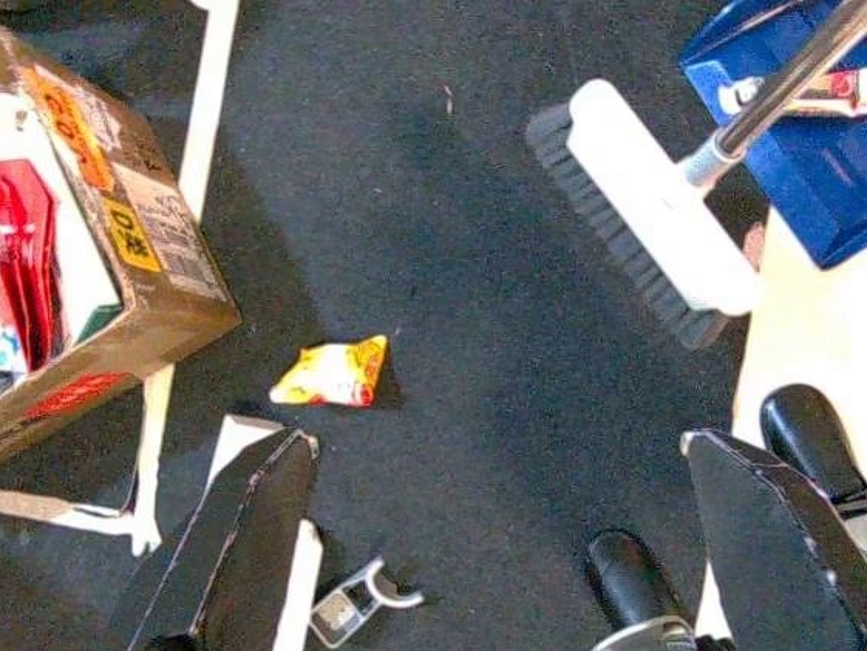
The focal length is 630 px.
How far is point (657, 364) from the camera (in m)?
0.643
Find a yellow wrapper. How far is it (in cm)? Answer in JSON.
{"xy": [333, 374], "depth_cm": 65.1}
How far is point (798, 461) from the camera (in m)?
0.609
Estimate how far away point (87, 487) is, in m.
0.748
